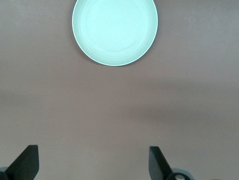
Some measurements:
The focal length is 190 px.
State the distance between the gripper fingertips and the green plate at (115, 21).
I'd put it at 41.3cm.
